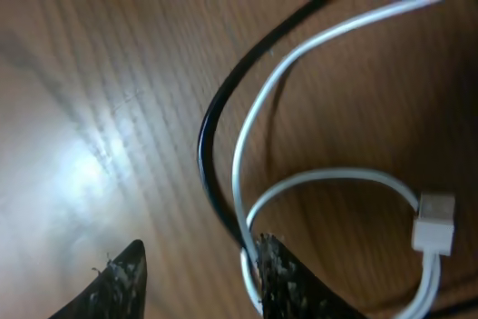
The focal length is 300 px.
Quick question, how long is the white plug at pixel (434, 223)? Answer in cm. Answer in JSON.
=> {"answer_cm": 3.0}
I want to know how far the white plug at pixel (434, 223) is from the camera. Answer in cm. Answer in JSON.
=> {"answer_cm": 13.8}
